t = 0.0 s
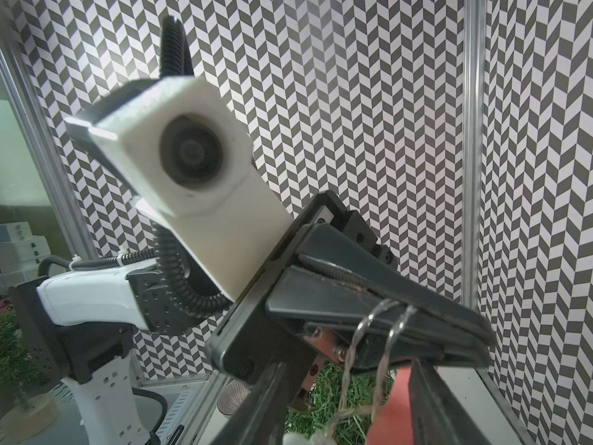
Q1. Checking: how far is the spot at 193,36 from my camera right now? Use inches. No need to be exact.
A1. The spot at 193,36 has a depth from the camera of 24 inches.

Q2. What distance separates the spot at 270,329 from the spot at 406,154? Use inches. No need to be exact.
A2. The actual distance between the spot at 270,329 and the spot at 406,154 is close to 24 inches.

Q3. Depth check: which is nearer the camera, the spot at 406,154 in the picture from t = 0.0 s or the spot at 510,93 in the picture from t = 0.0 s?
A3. Measured from the camera, the closer of the spot at 406,154 in the picture from t = 0.0 s and the spot at 510,93 in the picture from t = 0.0 s is the spot at 510,93 in the picture from t = 0.0 s.

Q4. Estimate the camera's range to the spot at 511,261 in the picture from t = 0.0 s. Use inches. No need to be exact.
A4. The camera is separated from the spot at 511,261 in the picture from t = 0.0 s by 19 inches.

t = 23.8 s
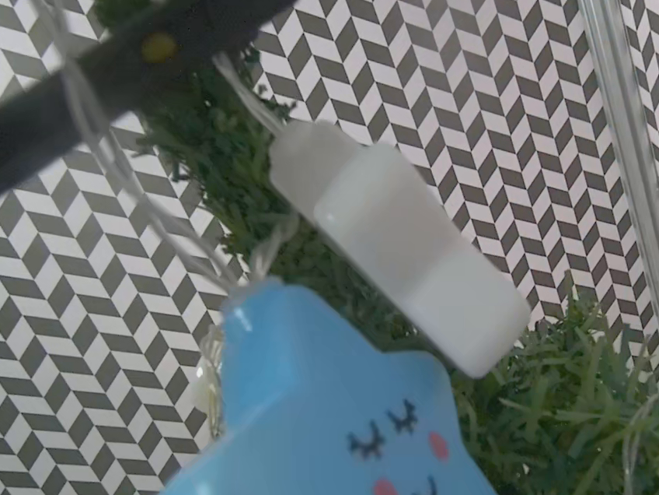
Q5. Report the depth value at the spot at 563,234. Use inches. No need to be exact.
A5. The spot at 563,234 has a depth from the camera of 25 inches.

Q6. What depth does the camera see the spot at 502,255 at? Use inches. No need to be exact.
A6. The spot at 502,255 sits 25 inches from the camera.

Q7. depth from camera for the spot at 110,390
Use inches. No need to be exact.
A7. The depth of the spot at 110,390 is 25 inches.

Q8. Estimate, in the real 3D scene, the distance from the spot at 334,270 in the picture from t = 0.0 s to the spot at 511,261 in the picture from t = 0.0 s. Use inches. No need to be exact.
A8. The spot at 511,261 in the picture from t = 0.0 s lies at a distance from the spot at 334,270 in the picture from t = 0.0 s of about 24 inches.

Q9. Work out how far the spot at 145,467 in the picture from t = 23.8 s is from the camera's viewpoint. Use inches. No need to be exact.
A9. The depth of the spot at 145,467 in the picture from t = 23.8 s is 26 inches.

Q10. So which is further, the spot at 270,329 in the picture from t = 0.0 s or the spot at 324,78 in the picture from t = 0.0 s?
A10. Checking the spot at 270,329 in the picture from t = 0.0 s against the spot at 324,78 in the picture from t = 0.0 s, the farther from the camera turns out to be the spot at 324,78 in the picture from t = 0.0 s.

